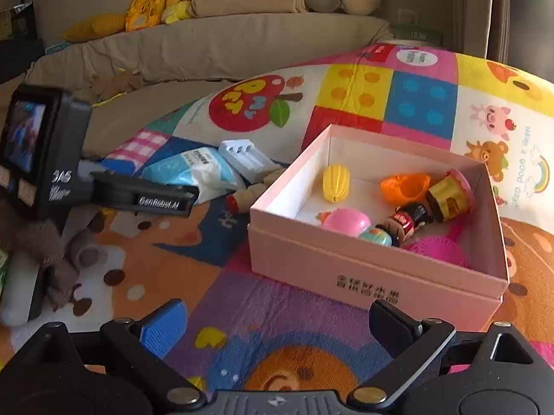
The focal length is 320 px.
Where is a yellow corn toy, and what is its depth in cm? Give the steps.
Location: (336, 182)
Edges: (321, 183), (350, 183)
Apparent span = 350 - 321 = 29 px
Actual span: about 3.3 cm
Distance from the camera = focal length * actual span / apparent span = 320 * 3.3 / 29 = 36.4 cm
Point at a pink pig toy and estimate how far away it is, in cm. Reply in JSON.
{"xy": [347, 222], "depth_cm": 27.0}
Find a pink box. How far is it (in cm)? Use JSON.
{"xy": [375, 267], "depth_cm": 21.3}
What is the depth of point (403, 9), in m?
0.917
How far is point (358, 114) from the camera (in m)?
0.404
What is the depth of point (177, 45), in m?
1.122
